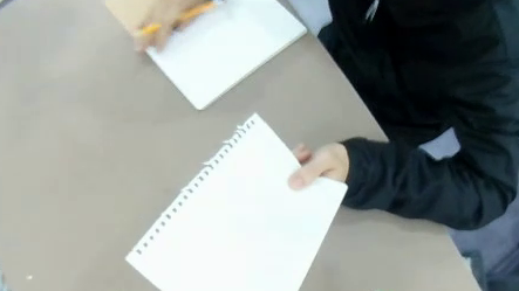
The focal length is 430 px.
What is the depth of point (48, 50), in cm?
60.0
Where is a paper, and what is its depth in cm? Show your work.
Location: (230, 253)
Opposite edges: (187, 185), (304, 278)
Size in pixels = √((304 − 187)² + (278 − 185)²) = 149 px
Physical size ≈ 13.6 cm
Depth = focal length × physical size ÷ size in pixels = 430 × 13.6 ÷ 149 = 39.2 cm
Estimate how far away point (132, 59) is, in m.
0.60
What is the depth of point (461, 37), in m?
0.47
